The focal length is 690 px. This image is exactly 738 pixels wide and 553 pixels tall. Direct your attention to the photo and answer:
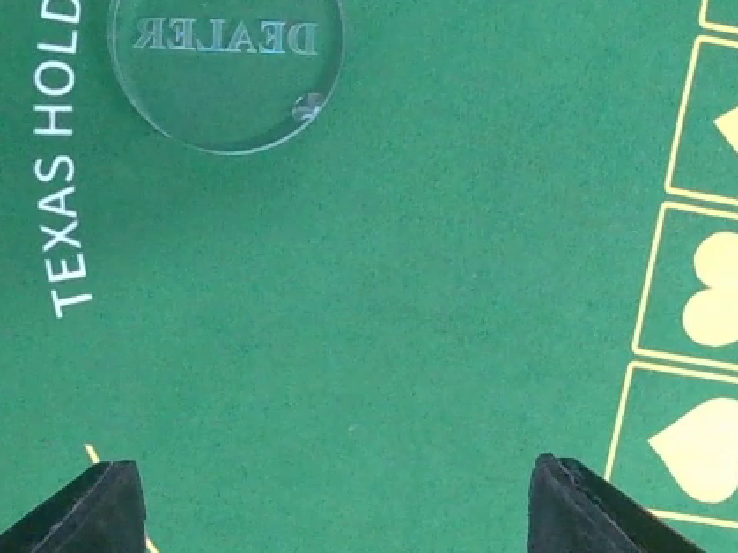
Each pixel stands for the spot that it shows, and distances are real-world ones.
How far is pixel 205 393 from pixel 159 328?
2.2 cm

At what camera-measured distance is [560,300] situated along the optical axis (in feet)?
0.638

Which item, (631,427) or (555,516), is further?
(631,427)

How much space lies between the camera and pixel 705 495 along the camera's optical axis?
20.5 centimetres

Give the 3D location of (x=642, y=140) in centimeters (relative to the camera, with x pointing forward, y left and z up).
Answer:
(19.1, -7.5, 3.8)

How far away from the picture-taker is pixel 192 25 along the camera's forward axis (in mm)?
173

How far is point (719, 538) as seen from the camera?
0.207 m

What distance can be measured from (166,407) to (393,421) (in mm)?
63

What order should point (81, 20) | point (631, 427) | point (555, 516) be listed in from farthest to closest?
point (631, 427), point (81, 20), point (555, 516)

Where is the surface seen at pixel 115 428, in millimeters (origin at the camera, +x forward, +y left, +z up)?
(189, 70, -42)

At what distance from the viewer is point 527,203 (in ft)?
0.625

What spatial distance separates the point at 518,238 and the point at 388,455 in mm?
70

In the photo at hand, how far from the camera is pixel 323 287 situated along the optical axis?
7.43 inches

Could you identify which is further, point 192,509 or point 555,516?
point 192,509

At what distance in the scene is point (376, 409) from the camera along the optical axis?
19.4 cm

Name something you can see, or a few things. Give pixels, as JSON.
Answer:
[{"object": "clear dealer button", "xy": [224, 32]}]

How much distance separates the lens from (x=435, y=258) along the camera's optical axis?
0.624 feet

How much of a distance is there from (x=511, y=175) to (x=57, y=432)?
0.471 ft
